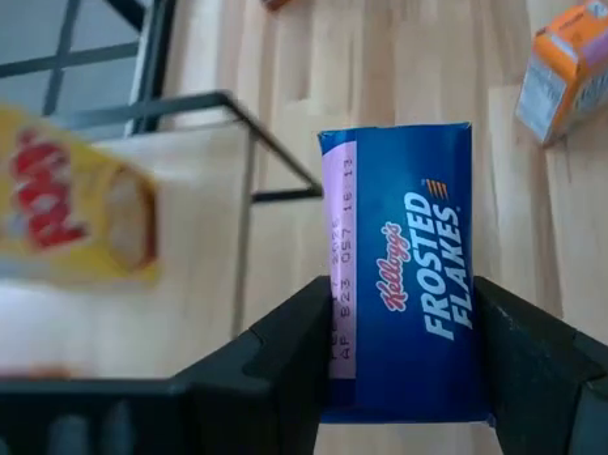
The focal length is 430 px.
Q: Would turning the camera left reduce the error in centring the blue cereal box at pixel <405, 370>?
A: no
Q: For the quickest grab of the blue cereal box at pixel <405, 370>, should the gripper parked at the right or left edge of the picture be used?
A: right
